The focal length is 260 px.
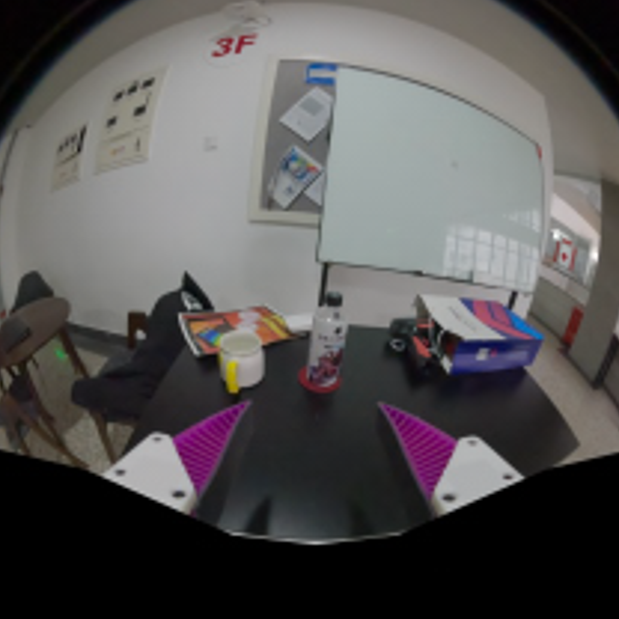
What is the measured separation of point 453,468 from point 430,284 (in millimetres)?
1594

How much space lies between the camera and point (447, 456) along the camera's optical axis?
8.6 cm

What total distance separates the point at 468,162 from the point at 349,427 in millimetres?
1140

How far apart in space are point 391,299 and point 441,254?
591mm

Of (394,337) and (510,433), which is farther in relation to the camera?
(394,337)

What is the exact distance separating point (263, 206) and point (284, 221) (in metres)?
0.141

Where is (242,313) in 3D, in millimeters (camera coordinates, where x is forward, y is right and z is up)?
(764, -201, -13)

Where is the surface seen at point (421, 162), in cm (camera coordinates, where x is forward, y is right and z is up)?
(85.8, 44.8, 59.7)

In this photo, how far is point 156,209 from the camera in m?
1.294

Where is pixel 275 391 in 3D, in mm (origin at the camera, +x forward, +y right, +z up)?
(494, -68, -161)

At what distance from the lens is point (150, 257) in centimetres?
142.2

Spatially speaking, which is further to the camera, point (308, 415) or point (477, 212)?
point (477, 212)

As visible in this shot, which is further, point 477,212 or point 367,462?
point 477,212

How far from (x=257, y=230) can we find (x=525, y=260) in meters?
1.477

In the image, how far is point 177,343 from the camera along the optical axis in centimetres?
72.9

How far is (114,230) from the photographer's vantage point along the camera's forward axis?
52.33 inches

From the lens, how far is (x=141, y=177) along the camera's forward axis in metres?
1.191

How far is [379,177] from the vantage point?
0.888 m

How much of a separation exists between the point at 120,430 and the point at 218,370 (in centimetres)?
114.9

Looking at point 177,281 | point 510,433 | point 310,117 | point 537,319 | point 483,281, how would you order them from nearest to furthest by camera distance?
point 510,433 < point 483,281 < point 310,117 < point 177,281 < point 537,319

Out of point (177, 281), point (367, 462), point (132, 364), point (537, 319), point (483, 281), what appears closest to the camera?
point (367, 462)

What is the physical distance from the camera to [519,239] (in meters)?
0.946

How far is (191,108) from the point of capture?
102.9 cm
